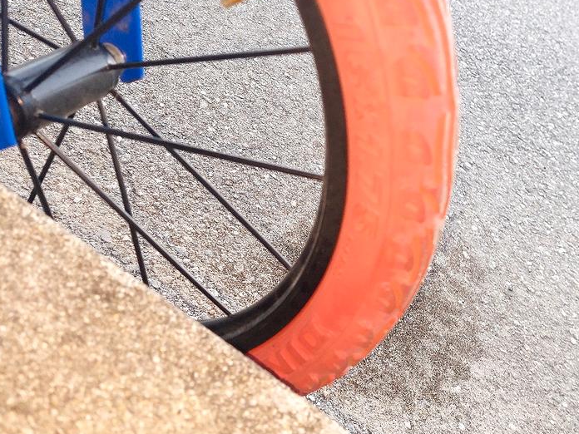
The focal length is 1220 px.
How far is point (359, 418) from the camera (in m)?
0.673
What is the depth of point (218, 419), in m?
0.468
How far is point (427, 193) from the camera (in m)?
0.454
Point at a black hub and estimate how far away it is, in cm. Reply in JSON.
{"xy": [60, 85], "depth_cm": 53.5}
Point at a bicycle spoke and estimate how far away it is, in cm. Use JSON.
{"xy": [180, 147], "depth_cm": 52.5}
